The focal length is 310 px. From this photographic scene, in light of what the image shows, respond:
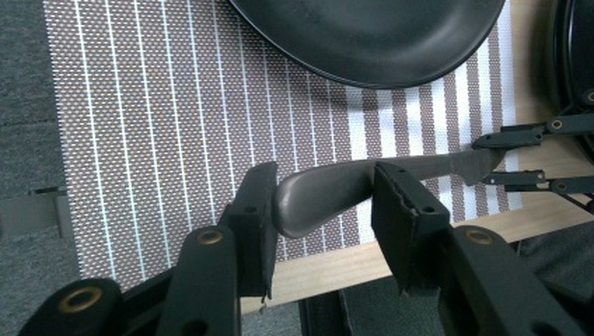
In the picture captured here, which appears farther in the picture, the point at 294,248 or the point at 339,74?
the point at 294,248

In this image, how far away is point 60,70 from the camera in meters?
0.142

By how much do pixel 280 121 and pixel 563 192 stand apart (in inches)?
7.25

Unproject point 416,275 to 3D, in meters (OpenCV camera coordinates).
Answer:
(0.030, 0.027, 0.076)

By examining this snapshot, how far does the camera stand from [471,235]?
69mm

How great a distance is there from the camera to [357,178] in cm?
10.3

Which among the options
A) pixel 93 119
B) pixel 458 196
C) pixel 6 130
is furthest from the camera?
pixel 6 130

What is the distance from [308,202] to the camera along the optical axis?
0.088 m

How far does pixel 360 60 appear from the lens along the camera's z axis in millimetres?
176

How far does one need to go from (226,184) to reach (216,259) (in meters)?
0.111

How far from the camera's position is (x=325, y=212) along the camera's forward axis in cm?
9.2

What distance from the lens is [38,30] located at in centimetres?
66.3

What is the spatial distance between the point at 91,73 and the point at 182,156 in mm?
57

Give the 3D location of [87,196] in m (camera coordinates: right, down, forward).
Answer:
(-0.102, 0.014, 0.147)

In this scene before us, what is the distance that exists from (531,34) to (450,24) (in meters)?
0.103

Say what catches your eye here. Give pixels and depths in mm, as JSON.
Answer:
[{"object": "handle", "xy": [322, 192], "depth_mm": 92}]

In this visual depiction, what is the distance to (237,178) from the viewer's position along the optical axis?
17.2 cm

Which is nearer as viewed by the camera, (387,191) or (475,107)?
(387,191)
